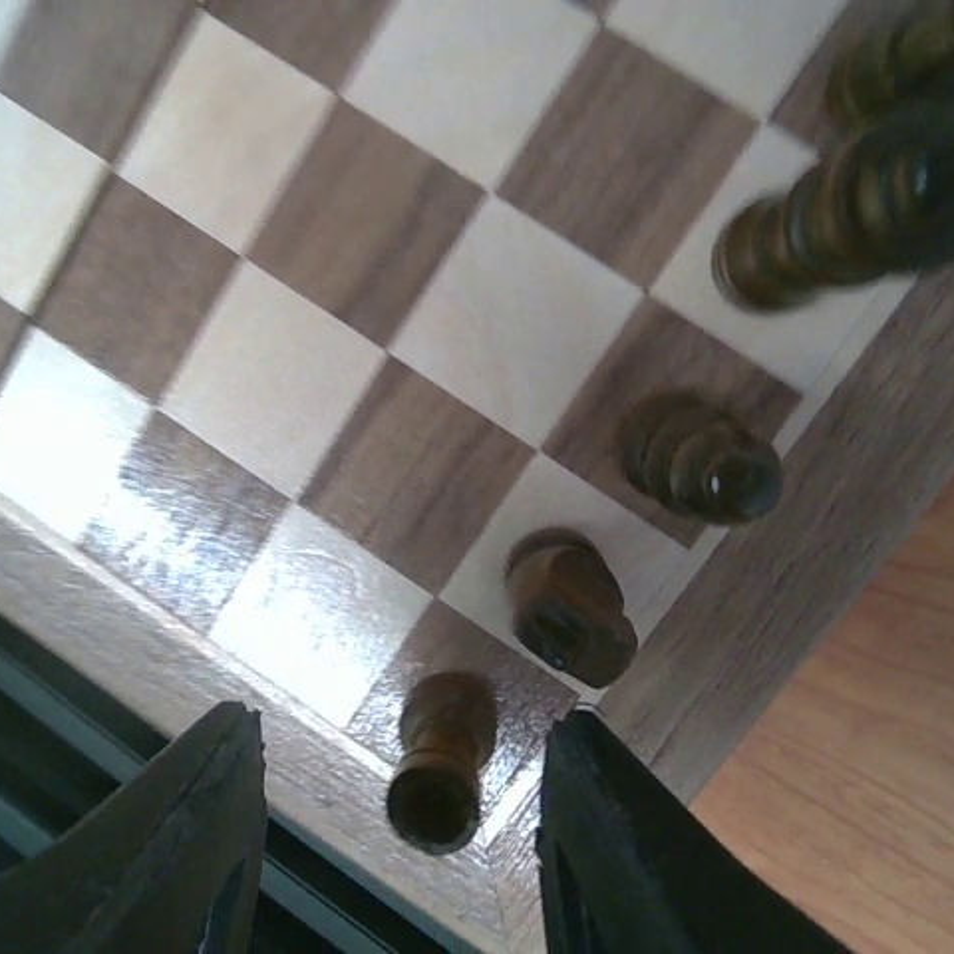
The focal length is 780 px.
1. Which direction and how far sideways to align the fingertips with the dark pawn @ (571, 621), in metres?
Right: 0.019 m
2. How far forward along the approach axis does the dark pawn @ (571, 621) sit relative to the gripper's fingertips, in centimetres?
0.7 cm
